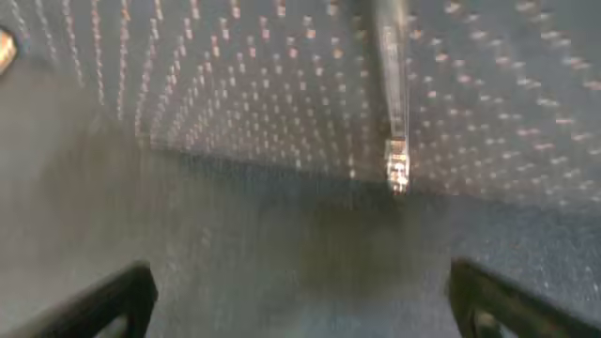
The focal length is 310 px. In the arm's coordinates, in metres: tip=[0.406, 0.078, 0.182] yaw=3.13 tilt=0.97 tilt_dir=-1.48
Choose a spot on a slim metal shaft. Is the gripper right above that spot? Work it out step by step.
Slim metal shaft: at (392, 103)
Going straight down, the gripper lands at: (337, 315)
Offset right in the image ≈ 0.044 m
Offset up in the image ≈ 0.105 m
Image right, in the arm's axes = (cos(yaw), sin(yaw)) = (cos(3.13), sin(3.13)) = (-1.000, 0.012)
Image up, in the arm's axes = (-sin(yaw), cos(yaw)) = (-0.012, -1.000)
Move = offset right * image right + offset up * image up = 0.044 * (-1.000, 0.012) + 0.105 * (-0.012, -1.000) = (-0.045, -0.104) m
Goal = tip + move = (0.406, 0.078) + (-0.045, -0.104) = (0.361, -0.026) m
Length of the move = sqrt((-0.045)^2 + (-0.104)^2) = 0.113 m
Lined up (within 0.02 m)? 0.113 >= 0.02, so no
